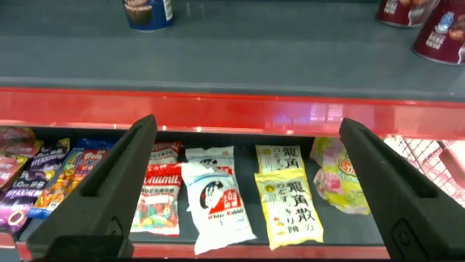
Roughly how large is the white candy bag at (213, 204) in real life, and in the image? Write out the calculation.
True size ~ 16.4 cm
Opposite edges: (203, 165), (225, 246)
Size in pixels = sqrt((225 - 203)**2 + (246 - 165)**2) = 84 px
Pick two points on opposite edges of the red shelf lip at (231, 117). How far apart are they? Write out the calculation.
True size ~ 3.4 cm
Opposite edges: (231, 132), (233, 94)
Size in pixels = sqrt((233 - 231)**2 + (132 - 94)**2) = 38 px
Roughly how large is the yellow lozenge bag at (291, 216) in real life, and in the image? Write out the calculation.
True size ~ 15.8 cm
Opposite edges: (281, 170), (297, 243)
Size in pixels = sqrt((297 - 281)**2 + (243 - 170)**2) = 75 px
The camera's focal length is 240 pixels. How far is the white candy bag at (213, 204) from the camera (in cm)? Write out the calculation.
Depth = focal length * true size / size in pixels = 240 * 16.4 / 84 = 46.9 cm
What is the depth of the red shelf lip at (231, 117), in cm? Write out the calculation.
Depth = focal length * true size / size in pixels = 240 * 3.4 / 38 = 21.5 cm
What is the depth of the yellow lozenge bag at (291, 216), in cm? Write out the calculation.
Depth = focal length * true size / size in pixels = 240 * 15.8 / 75 = 50.6 cm
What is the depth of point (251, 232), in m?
0.469
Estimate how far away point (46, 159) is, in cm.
58.7
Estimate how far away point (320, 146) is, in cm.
55.7
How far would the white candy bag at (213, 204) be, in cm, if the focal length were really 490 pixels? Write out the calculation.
Depth = focal length * true size / size in pixels = 490 * 16.4 / 84 = 95.7 cm
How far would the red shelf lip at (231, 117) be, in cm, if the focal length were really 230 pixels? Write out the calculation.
Depth = focal length * true size / size in pixels = 230 * 3.4 / 38 = 20.6 cm
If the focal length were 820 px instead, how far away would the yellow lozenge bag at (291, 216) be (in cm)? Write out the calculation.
Depth = focal length * true size / size in pixels = 820 * 15.8 / 75 = 172.7 cm
